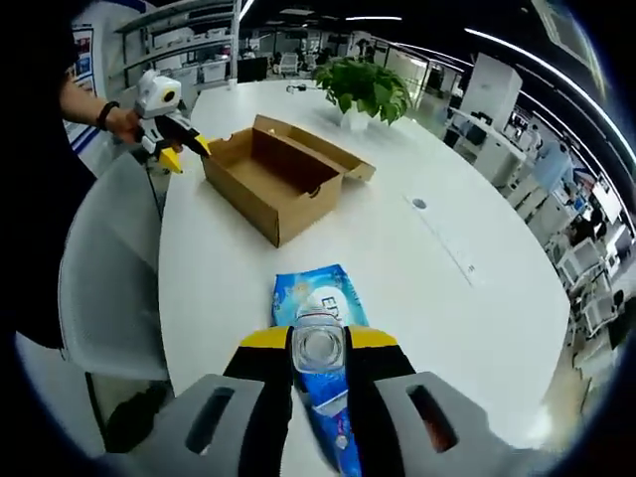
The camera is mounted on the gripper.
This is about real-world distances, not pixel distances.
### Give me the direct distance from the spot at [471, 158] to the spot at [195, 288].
4.267 metres

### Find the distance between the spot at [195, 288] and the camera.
0.287 metres

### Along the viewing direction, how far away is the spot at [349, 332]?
0.098 metres

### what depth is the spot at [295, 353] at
0.093 metres

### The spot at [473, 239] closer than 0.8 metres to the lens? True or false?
true

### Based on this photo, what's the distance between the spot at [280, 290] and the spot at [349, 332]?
0.186 metres

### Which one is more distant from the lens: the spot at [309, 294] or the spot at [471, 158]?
the spot at [471, 158]

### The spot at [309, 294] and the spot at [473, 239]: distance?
0.455 metres

